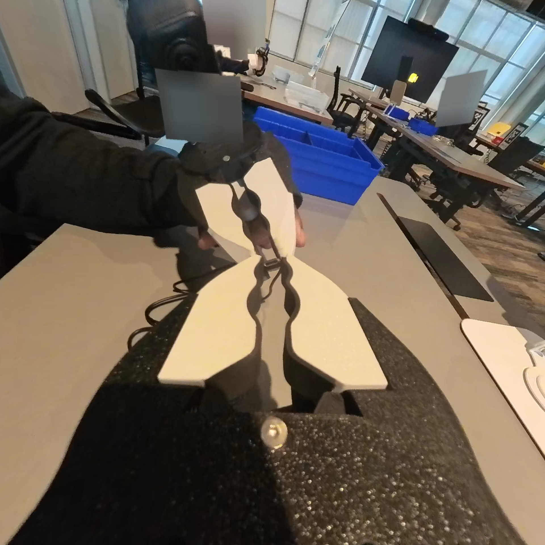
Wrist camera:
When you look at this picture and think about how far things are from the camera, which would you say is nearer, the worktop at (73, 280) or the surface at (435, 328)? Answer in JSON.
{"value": "worktop at (73, 280)"}
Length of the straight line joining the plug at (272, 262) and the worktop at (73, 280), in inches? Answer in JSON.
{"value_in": 9.0}
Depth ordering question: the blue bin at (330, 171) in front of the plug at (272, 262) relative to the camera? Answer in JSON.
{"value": false}
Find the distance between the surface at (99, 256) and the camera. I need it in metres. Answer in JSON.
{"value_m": 0.268}
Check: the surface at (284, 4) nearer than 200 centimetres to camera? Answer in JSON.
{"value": false}
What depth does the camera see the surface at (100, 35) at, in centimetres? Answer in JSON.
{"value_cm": 241.9}
